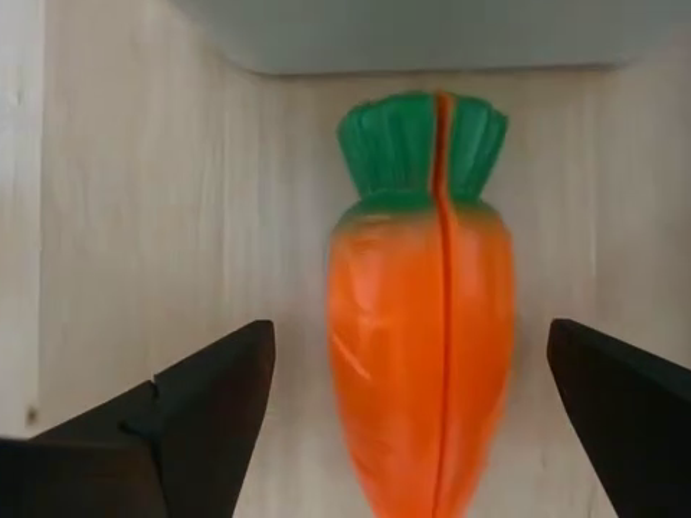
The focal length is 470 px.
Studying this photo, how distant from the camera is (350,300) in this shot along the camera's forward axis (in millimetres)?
88

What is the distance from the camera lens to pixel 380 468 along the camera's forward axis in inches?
3.52

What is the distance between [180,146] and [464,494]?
0.103 meters

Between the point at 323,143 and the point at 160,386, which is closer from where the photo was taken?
the point at 160,386

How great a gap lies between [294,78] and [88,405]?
9.7 centimetres

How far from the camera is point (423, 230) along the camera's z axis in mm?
86

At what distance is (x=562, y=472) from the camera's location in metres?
0.110

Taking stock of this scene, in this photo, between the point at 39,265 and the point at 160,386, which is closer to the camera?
the point at 160,386

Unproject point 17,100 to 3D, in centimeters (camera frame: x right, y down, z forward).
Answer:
(-8.3, -4.0, 12.3)

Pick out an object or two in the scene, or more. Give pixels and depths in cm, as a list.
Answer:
- carrot (422, 359): 8.5 cm

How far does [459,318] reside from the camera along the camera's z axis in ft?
0.277

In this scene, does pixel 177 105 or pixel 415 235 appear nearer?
pixel 415 235

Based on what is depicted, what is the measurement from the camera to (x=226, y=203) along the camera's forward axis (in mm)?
118

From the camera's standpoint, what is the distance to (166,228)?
11.9 cm

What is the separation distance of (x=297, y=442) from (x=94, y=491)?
7.0 cm

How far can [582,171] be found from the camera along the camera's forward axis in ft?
0.365

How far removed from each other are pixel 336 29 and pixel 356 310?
52 mm

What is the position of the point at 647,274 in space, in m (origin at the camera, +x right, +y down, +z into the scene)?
(0.074, 0.004, 0.109)
